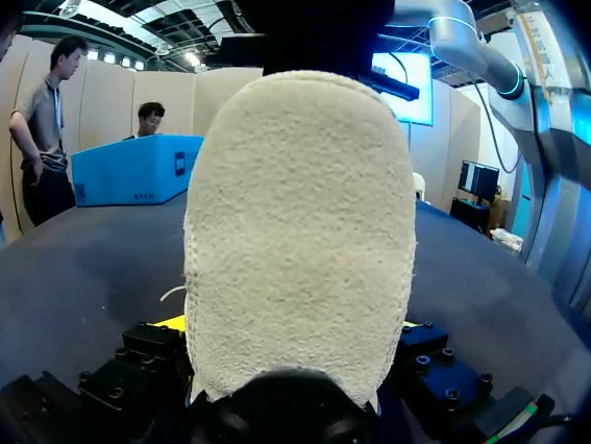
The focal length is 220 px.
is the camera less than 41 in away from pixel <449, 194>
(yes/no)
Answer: no
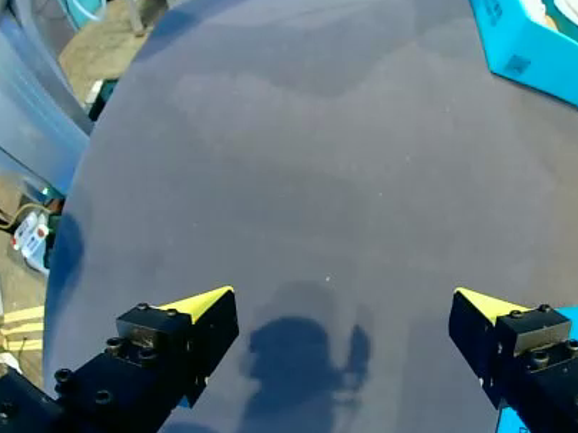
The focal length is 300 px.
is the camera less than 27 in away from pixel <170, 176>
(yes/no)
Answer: yes
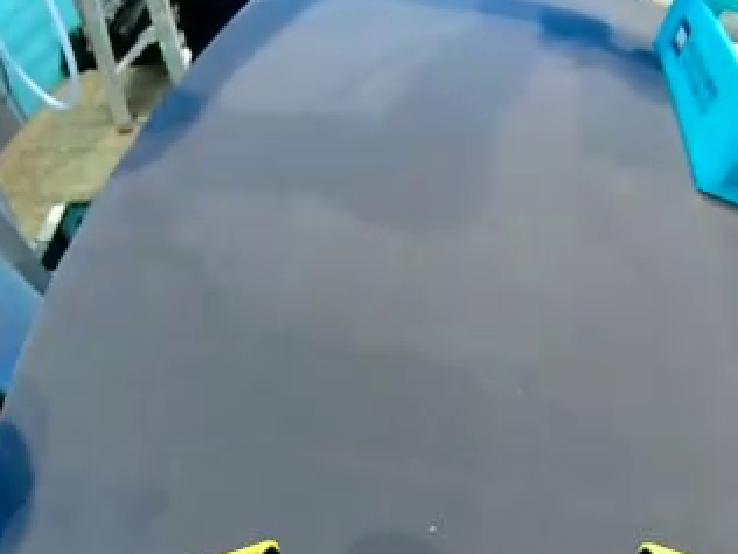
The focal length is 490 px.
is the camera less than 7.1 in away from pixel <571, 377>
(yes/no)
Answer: no
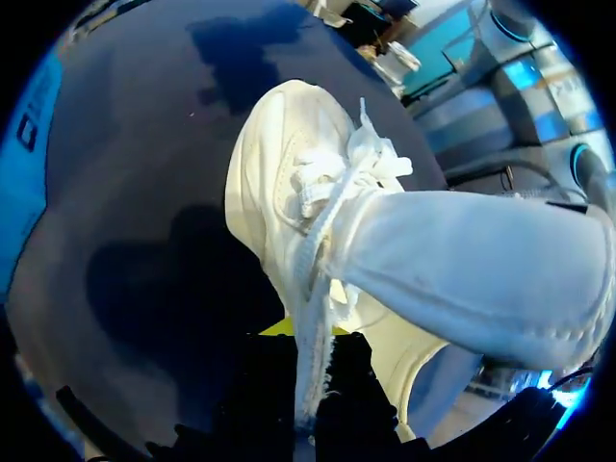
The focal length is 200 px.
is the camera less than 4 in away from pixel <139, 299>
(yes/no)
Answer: no
